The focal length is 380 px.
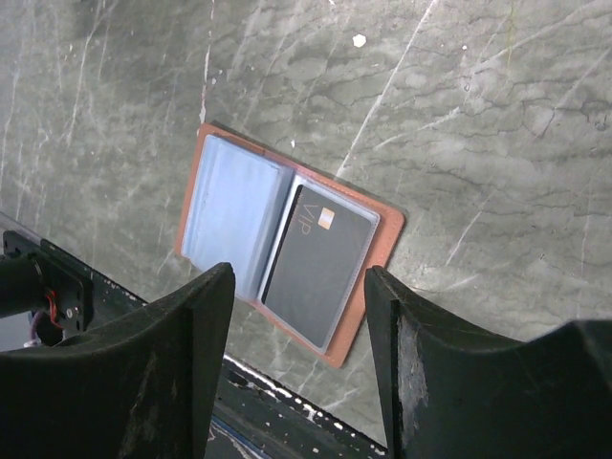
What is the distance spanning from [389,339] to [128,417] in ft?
0.21

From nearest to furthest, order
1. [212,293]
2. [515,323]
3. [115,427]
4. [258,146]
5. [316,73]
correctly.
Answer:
[115,427] → [212,293] → [515,323] → [316,73] → [258,146]

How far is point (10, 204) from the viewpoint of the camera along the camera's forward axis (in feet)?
1.58

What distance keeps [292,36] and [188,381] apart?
19.9 cm

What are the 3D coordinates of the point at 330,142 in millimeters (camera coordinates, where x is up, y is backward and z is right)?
(48, -217, 10)

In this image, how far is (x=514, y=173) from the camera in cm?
16.9

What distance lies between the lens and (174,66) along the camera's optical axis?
0.924 ft

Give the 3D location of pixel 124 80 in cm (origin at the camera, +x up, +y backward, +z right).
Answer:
(12.4, -31.8, -16.1)

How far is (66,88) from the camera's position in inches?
14.60

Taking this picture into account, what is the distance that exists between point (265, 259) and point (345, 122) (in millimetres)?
100

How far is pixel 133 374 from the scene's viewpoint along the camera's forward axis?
0.07 metres

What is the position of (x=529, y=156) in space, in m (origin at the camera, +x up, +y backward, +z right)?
(0.031, -0.165, 0.095)

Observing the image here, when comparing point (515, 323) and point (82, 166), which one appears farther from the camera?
point (82, 166)

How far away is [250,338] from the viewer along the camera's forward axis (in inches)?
10.72

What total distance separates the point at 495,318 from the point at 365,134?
115 mm

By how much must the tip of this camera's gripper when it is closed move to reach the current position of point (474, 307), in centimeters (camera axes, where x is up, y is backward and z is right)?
(-2.3, -3.5, 8.3)

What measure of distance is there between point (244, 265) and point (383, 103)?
13.3 cm

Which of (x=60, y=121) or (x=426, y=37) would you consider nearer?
(x=426, y=37)

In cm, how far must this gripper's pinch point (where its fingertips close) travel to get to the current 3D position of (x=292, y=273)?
8.5

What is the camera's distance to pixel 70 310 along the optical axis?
15.83 inches

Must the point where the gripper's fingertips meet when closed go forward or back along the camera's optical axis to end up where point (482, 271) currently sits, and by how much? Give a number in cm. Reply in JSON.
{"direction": "forward", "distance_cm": 3.1}

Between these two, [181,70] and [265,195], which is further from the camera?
[181,70]

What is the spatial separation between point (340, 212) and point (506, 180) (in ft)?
0.28

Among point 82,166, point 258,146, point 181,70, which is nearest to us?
point 258,146

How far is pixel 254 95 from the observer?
0.798ft

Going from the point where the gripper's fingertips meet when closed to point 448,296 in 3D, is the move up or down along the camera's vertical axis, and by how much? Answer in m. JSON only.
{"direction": "down", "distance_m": 0.019}

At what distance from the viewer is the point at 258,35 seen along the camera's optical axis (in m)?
0.24
